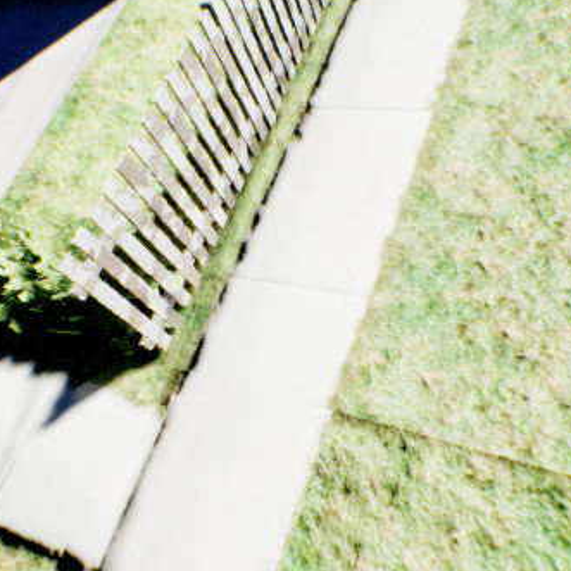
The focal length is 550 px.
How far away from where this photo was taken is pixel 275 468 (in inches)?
139

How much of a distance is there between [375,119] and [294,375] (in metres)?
2.34

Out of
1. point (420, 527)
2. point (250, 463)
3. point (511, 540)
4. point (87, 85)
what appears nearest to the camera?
point (511, 540)

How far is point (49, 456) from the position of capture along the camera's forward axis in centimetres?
417

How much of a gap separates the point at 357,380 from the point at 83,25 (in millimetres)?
6482

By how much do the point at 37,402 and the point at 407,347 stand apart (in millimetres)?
3019

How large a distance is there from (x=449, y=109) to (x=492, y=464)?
112 inches

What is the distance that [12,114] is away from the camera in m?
7.09

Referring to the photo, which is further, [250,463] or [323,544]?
[250,463]

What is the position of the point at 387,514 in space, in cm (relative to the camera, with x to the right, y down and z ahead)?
(60, 135, 314)

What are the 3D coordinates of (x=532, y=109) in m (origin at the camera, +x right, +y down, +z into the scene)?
(1.87, -1.31, 4.26)

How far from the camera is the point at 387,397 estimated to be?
11.5ft

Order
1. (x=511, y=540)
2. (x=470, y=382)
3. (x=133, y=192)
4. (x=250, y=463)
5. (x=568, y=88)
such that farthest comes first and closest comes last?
1. (x=568, y=88)
2. (x=133, y=192)
3. (x=250, y=463)
4. (x=470, y=382)
5. (x=511, y=540)

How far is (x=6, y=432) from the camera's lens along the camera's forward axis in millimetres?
4441

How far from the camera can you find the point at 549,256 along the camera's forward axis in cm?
361

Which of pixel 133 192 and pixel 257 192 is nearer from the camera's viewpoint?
pixel 133 192

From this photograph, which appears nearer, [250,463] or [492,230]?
[250,463]

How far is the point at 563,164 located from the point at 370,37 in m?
2.34

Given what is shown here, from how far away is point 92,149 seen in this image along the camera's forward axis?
6152 mm

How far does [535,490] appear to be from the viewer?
2948 millimetres

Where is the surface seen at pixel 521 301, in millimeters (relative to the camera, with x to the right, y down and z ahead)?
(1519, 113, 3524)

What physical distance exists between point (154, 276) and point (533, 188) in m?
2.79

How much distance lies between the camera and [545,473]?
2.97 metres
